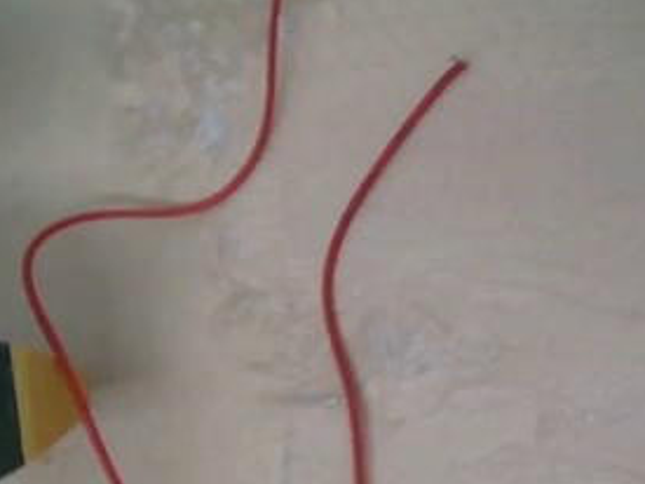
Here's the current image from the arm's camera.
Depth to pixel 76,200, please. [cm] 36.7 cm
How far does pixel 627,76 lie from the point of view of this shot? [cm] 27.0 cm
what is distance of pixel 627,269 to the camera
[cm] 25.9 cm
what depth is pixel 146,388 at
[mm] 333 mm
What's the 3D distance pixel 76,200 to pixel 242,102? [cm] 7.8 cm
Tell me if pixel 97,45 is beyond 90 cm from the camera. no
